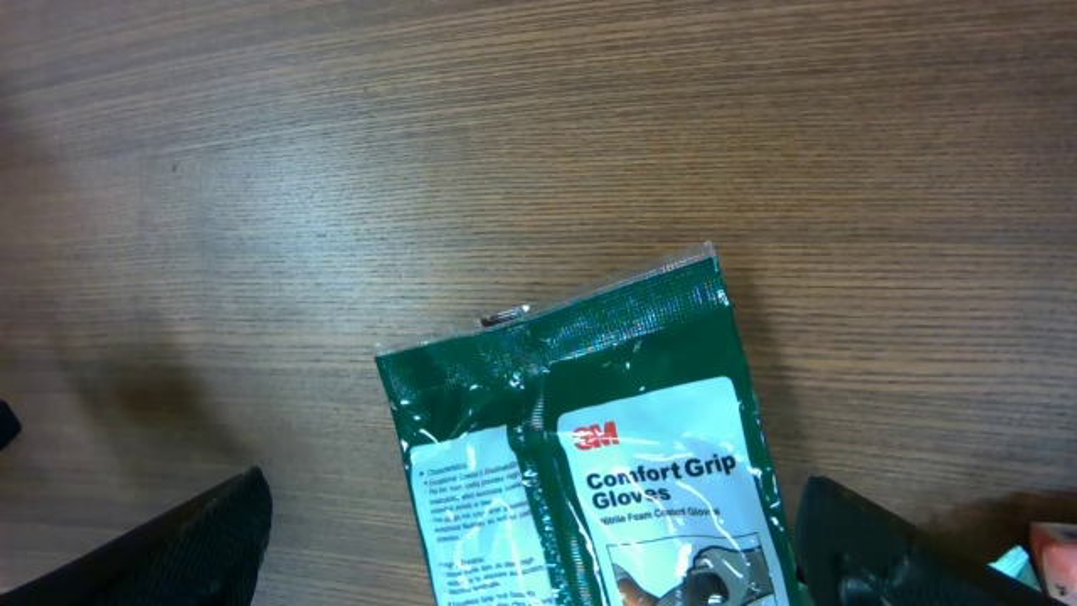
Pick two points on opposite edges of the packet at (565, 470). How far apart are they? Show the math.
Actual size ≈ 13.1 cm
Endpoints: (415, 508), (759, 421)
Size in the image = √((759 − 415)² + (508 − 421)²) = 355 px
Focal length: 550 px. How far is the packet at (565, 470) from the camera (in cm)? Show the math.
Depth = focal length × actual size / size in the image = 550 × 13.1 / 355 = 20.3 cm
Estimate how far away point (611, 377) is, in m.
0.186
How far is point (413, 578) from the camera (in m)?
0.224
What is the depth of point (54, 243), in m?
0.281
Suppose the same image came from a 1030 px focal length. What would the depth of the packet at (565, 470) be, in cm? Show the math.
Depth = focal length × actual size / size in the image = 1030 × 13.1 / 355 = 38.0 cm
